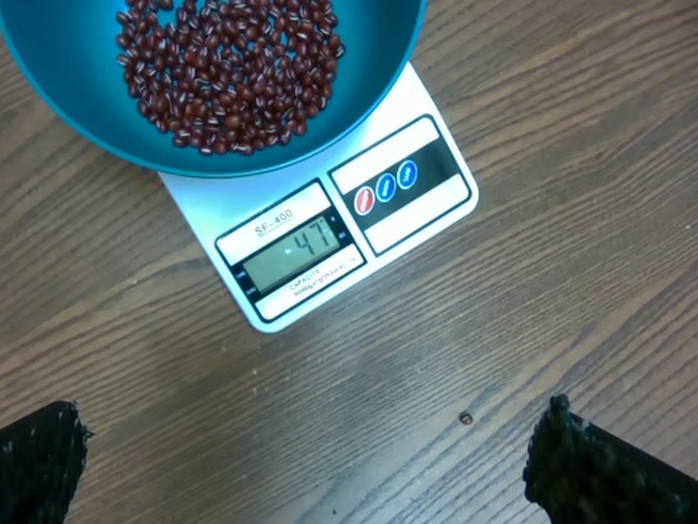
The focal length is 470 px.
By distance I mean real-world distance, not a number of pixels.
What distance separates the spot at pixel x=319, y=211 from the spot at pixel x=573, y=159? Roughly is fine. Roughly 0.17m in a straight line.
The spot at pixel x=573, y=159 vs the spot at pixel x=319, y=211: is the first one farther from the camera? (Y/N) Y
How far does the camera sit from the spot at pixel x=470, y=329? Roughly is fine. 0.29m or so.
